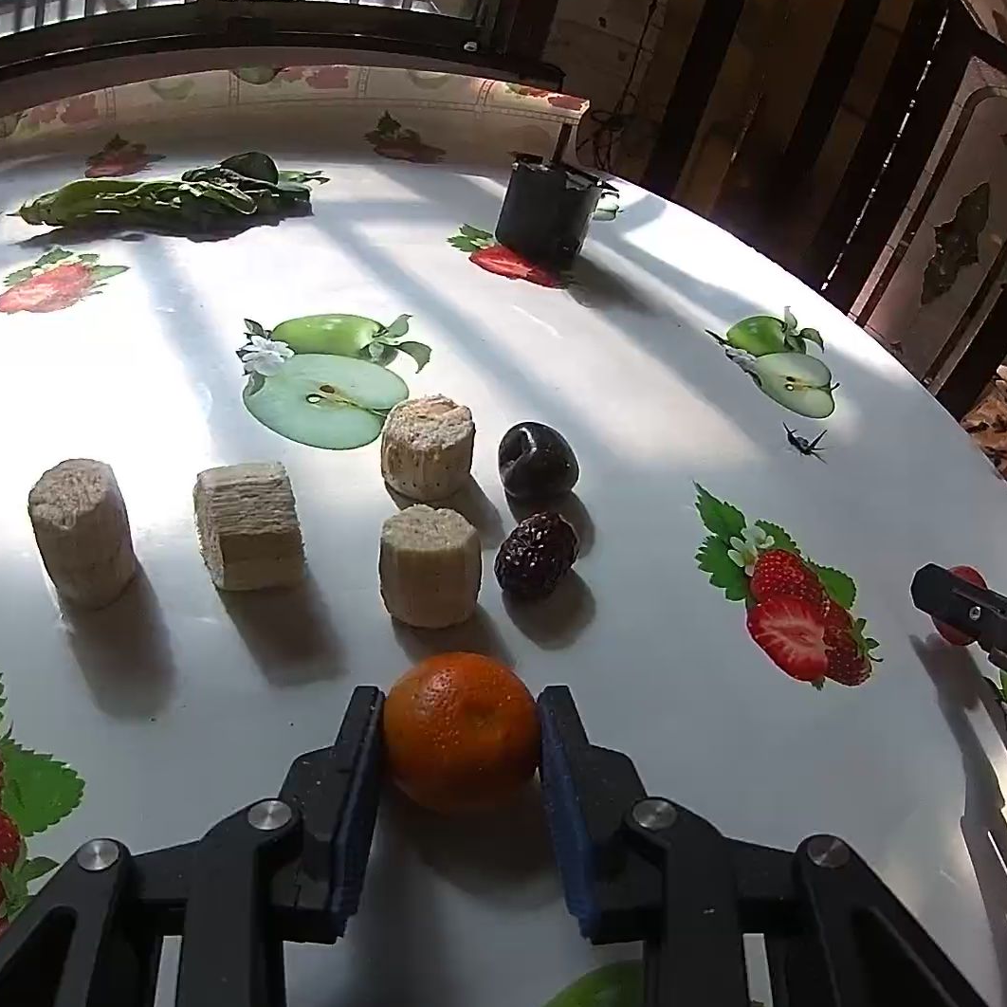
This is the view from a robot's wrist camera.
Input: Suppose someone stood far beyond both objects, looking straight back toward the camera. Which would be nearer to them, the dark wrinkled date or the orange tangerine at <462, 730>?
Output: the dark wrinkled date
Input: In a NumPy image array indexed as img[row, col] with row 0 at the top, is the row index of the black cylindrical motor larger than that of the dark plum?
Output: no
